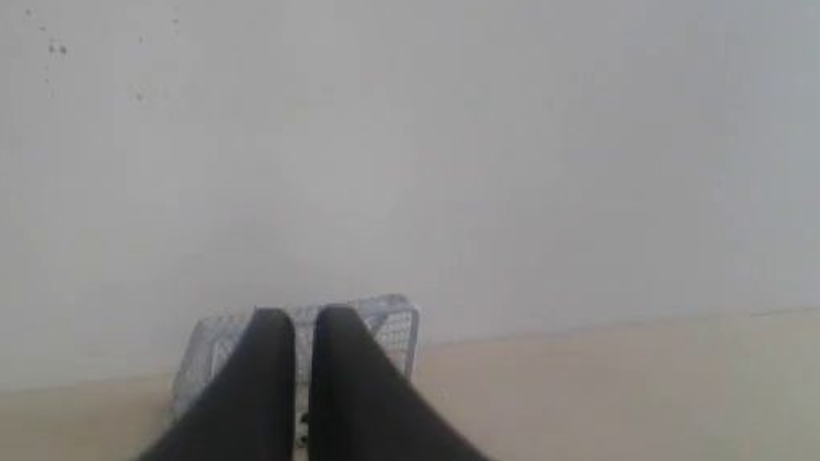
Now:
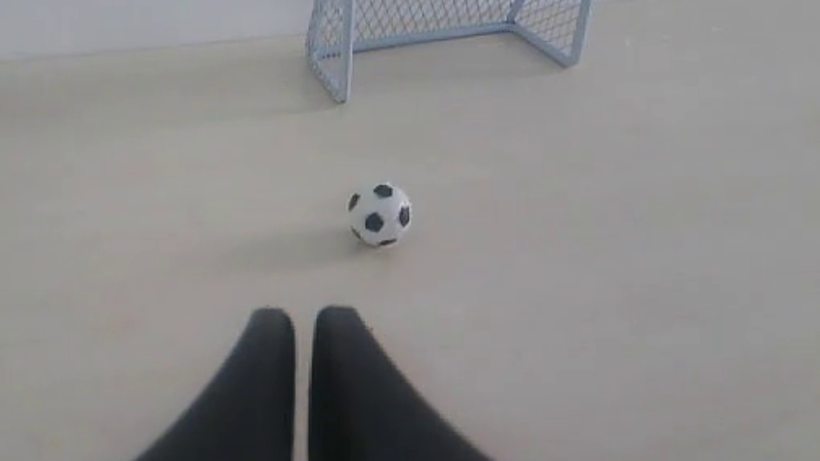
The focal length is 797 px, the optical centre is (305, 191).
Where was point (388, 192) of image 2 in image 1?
out of view
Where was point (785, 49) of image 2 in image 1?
[567, 411]
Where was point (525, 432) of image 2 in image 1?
out of view
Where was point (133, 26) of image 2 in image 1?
[13, 371]
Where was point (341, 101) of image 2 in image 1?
hidden
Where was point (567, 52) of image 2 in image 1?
hidden
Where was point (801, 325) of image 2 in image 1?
out of view
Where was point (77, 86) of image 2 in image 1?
out of view
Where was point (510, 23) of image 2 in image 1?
hidden
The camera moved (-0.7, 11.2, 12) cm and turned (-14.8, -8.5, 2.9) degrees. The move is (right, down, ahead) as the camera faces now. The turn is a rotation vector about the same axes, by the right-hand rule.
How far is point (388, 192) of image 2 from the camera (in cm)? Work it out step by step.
Same point in image 1: out of view, so can't triangulate
Depth ≈ 44.3 cm
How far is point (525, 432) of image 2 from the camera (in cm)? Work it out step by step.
Same point in image 1: out of view, so can't triangulate
Depth ≈ 33.3 cm
